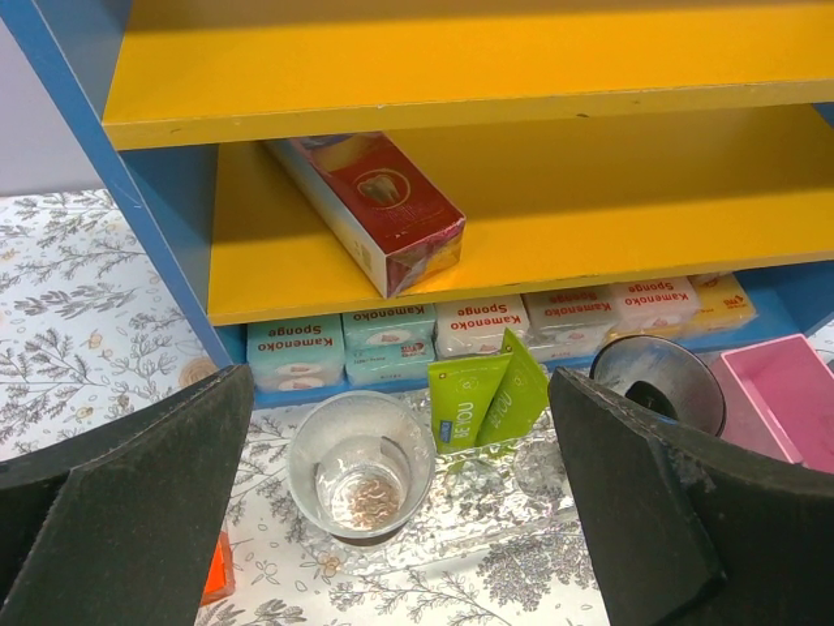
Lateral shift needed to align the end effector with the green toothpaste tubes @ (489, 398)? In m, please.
right by 0.050 m
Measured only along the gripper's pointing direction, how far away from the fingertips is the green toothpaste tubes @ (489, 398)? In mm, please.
77 mm
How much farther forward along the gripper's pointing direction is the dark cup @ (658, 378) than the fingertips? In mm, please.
111 mm
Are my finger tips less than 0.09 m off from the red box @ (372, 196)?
no
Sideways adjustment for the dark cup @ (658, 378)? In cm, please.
right by 17.5 cm
